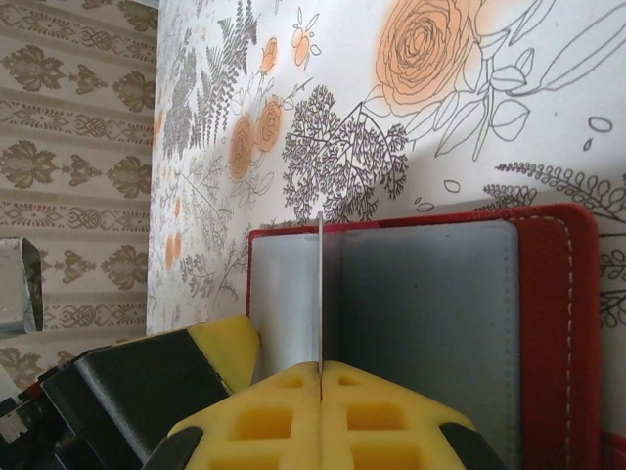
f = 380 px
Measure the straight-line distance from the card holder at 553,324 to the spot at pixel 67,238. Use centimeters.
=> 62.1 centimeters
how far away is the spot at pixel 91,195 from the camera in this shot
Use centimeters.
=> 56.6 centimeters
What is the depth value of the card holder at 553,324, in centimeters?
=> 7.0 centimeters
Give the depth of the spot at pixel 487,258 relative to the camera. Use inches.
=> 3.2 inches
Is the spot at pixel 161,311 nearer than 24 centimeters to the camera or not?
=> no
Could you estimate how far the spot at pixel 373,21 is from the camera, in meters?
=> 0.131 meters
